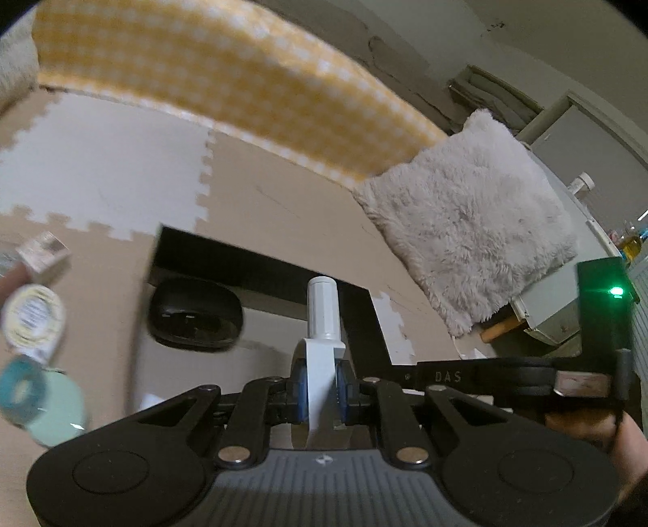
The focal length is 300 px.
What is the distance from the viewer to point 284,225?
1.297 ft

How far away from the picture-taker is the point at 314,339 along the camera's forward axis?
14.5cm

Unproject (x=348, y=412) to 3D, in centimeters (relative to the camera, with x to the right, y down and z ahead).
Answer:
(0.9, 3.9, 9.6)

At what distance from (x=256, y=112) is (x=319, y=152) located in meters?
0.151

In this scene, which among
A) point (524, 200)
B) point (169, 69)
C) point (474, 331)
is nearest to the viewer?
point (169, 69)

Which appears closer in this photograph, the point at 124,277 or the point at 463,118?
the point at 124,277

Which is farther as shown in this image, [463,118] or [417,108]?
[463,118]

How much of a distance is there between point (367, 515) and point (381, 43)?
6.893 ft

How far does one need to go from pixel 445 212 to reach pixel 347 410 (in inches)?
19.00

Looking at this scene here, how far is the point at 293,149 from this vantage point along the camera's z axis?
0.518m

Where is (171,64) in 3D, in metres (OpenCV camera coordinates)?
(-0.227, -0.347, 0.309)

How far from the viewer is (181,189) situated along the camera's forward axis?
31.4cm

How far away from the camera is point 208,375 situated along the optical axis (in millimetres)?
216

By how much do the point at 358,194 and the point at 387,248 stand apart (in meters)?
0.138

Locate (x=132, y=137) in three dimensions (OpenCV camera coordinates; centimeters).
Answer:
(-25.8, -21.5, 30.8)

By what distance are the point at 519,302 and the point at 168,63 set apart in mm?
786

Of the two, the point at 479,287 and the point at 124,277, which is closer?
the point at 124,277

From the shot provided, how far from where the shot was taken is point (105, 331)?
18.1 cm

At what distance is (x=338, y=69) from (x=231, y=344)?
0.434 metres

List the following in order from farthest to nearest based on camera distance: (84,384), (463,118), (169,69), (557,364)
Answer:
(463,118) > (169,69) > (84,384) > (557,364)

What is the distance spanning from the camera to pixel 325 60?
36.4 cm

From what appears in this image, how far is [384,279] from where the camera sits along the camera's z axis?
47.5cm

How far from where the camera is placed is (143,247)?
24.2 cm
